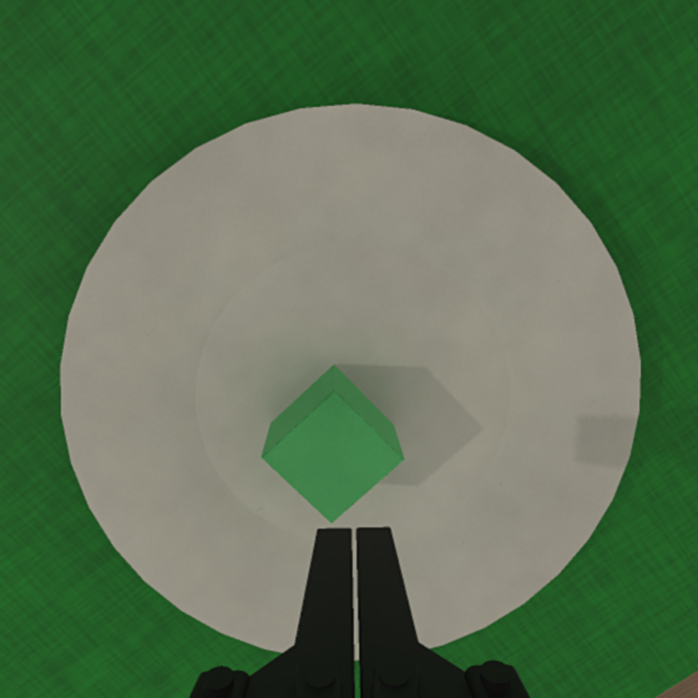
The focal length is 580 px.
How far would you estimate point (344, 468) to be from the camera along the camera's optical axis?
7.80 inches

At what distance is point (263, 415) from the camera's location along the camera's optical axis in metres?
0.229

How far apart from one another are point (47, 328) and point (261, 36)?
133 mm

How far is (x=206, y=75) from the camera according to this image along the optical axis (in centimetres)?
20.5

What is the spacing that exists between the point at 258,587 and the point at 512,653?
0.120 metres

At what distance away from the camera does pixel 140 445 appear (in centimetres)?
22.3

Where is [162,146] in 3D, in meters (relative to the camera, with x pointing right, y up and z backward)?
(-0.067, 0.073, -0.210)

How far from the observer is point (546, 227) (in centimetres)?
20.7

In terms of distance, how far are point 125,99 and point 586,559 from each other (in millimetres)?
260

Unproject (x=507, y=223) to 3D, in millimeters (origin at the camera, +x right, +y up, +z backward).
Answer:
(57, 45, -208)

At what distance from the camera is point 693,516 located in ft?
0.821

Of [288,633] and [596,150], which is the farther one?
[288,633]

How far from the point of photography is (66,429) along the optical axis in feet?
0.708

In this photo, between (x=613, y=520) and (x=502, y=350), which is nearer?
(x=502, y=350)

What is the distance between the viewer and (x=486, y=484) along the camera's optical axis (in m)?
0.238

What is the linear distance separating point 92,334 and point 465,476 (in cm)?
15.4
